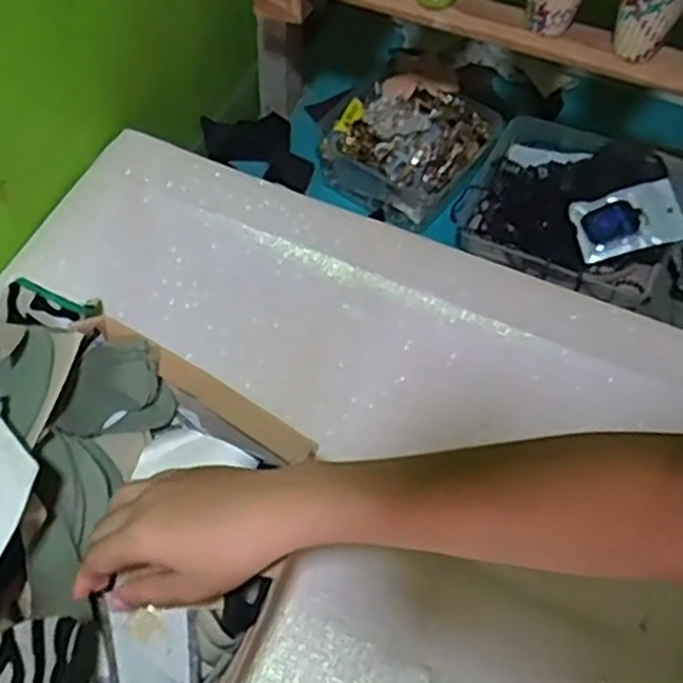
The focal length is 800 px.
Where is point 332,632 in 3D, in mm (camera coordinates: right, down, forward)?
(-7, 190, 532)

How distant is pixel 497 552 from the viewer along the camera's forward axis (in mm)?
417

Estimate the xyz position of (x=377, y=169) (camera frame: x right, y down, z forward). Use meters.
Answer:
(0.037, -0.179, 0.832)

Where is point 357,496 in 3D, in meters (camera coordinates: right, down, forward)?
(0.008, 0.080, 0.419)

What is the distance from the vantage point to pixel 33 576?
49.3 centimetres

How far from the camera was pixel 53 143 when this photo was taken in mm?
656

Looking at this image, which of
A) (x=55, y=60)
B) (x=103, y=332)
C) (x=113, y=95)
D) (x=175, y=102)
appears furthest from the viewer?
(x=175, y=102)

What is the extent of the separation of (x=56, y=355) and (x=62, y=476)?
78 millimetres

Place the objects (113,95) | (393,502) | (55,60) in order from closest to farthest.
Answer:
(393,502)
(55,60)
(113,95)

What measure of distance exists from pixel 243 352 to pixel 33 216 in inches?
8.66

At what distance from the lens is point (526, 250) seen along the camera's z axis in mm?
782

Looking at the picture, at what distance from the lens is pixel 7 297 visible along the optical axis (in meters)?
0.545

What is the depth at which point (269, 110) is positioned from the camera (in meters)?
0.952

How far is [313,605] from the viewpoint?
21.23 inches

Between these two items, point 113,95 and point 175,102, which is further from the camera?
point 175,102

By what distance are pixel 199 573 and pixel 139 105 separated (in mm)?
513

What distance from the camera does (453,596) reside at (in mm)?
552

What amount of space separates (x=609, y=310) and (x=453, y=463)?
0.296 m

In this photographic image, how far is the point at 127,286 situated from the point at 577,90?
606mm

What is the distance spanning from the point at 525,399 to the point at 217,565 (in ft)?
0.979

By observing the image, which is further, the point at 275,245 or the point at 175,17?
the point at 175,17

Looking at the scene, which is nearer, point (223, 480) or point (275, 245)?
point (223, 480)

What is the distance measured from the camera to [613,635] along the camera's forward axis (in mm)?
542
